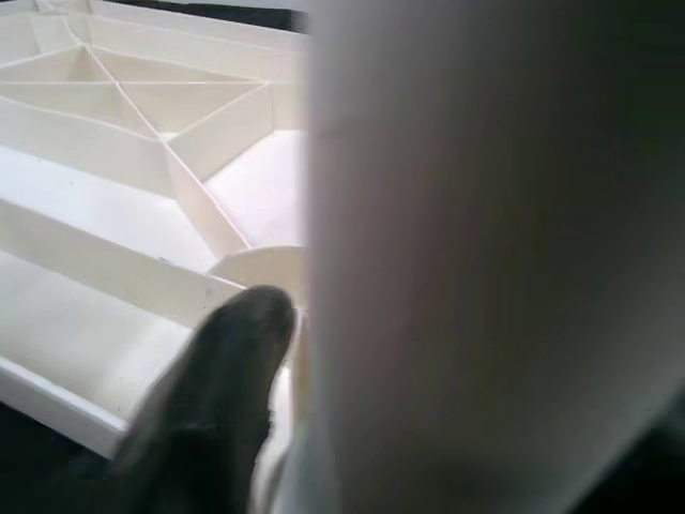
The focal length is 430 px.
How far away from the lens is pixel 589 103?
0.095 metres

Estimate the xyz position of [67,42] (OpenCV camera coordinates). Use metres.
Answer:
(-0.225, -0.173, 0.354)

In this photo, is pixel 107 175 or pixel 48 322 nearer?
pixel 48 322

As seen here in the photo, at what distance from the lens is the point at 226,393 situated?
0.205 ft

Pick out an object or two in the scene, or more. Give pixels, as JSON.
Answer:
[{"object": "leg", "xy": [492, 258]}]

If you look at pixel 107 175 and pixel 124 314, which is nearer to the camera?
pixel 124 314

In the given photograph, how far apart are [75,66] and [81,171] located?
0.508ft

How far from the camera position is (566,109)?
8.0cm

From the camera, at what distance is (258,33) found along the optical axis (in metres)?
0.321

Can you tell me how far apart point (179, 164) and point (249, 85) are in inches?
4.29

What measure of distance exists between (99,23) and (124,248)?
330mm

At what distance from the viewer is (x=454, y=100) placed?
9.0 centimetres

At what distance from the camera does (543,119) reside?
0.076 m

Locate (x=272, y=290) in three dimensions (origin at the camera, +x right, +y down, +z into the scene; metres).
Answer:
(-0.018, 0.010, 0.109)

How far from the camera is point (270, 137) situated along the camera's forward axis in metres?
0.272

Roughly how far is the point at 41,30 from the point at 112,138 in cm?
24.7

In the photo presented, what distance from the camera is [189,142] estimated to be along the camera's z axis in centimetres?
21.7

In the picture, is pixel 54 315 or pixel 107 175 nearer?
pixel 54 315
